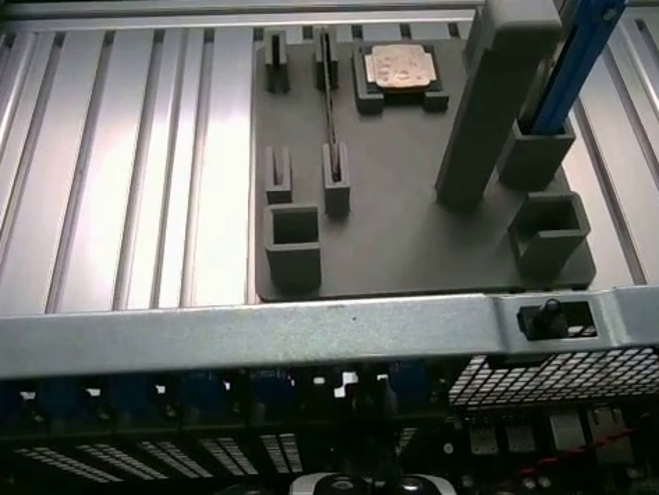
- Do you think the spot at (16, 43) or the spot at (590, 347) is closer to the camera?
= spot at (590, 347)
- Do you think the spot at (347, 23) or the spot at (82, 262) is closer to the camera?
= spot at (82, 262)
- Do you think the spot at (194, 6) or the spot at (542, 116) is closer to the camera?
= spot at (542, 116)
